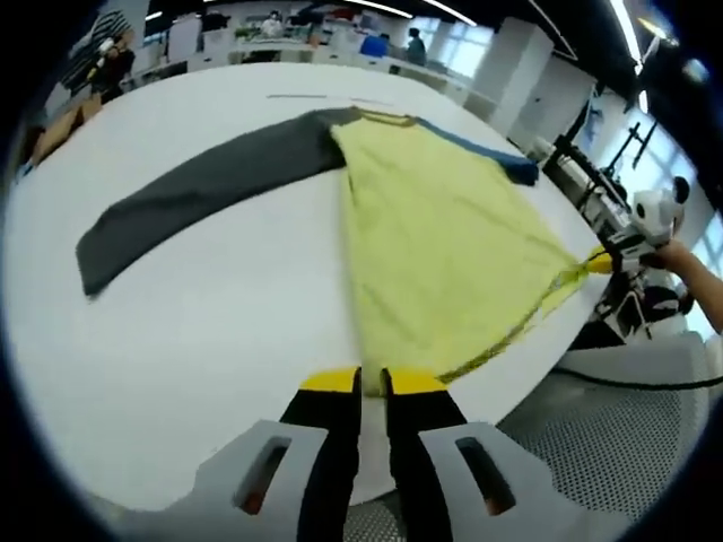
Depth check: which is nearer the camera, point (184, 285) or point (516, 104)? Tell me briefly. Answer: It's point (184, 285).
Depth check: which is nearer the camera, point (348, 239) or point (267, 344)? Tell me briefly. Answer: It's point (267, 344).
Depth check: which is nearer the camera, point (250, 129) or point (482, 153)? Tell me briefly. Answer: It's point (250, 129).
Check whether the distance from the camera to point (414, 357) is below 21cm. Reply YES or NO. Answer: YES.
